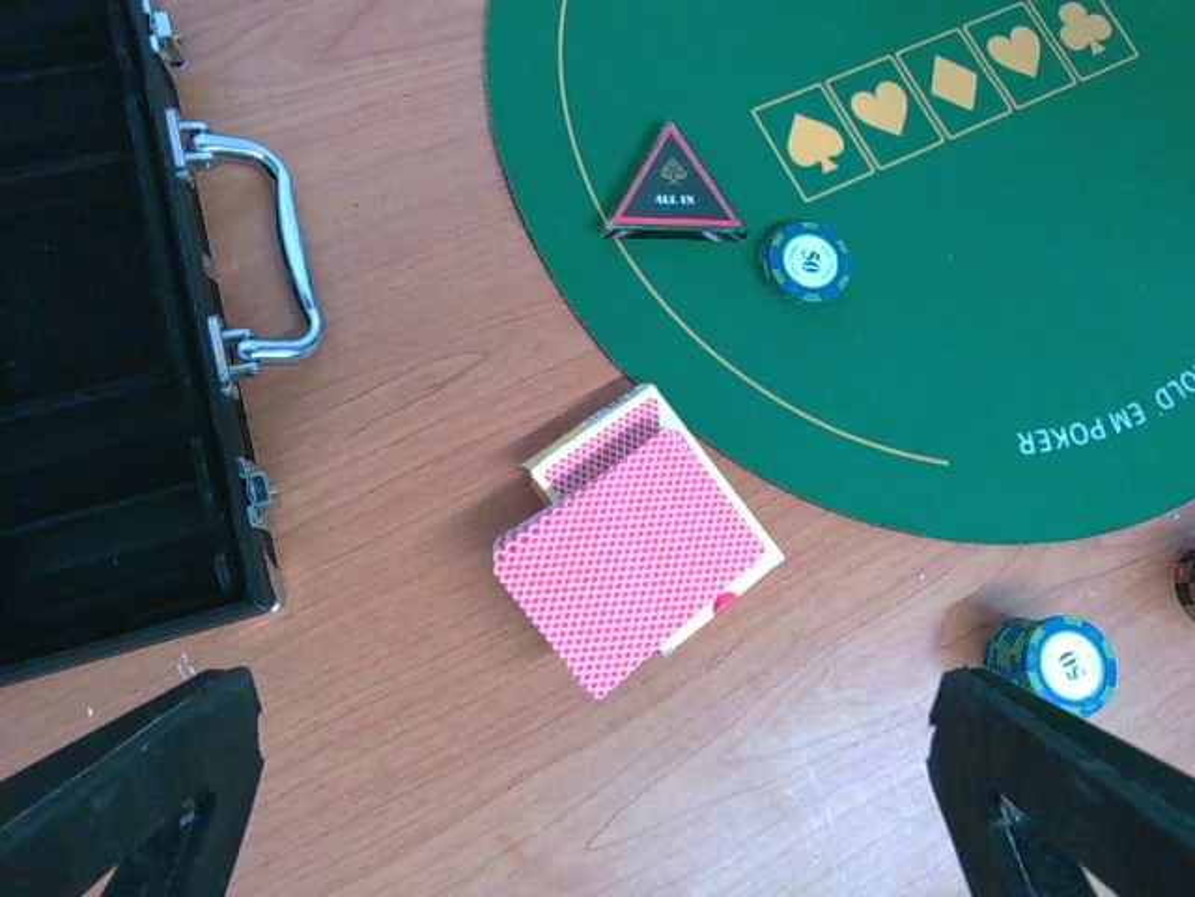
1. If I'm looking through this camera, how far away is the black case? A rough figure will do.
11 inches
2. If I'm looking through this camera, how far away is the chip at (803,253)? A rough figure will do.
13 inches
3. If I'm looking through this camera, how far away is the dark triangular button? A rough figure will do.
13 inches
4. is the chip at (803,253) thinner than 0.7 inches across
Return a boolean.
False
